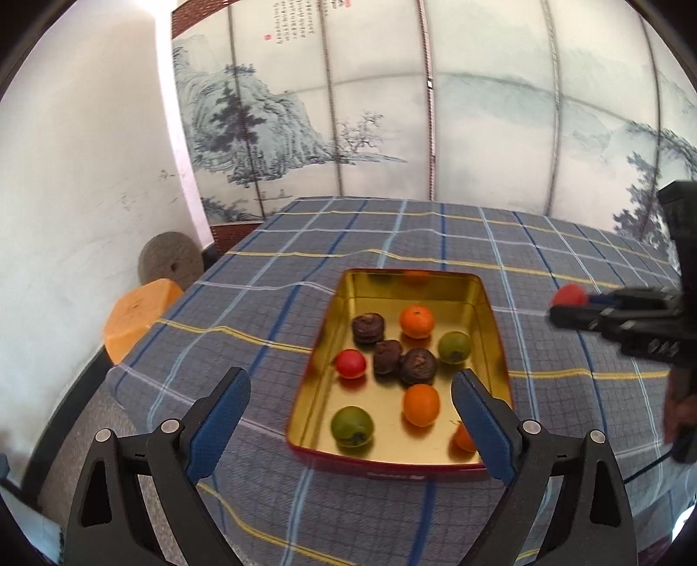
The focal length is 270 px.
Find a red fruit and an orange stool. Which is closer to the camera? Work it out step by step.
Red fruit: pixel (349, 362), depth: about 25.6 cm
Orange stool: pixel (136, 311), depth: about 68.2 cm
Comparison: 25.6 < 68.2
Answer: red fruit
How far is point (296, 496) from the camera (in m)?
0.18
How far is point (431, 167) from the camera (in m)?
0.90
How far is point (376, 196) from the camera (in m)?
1.15
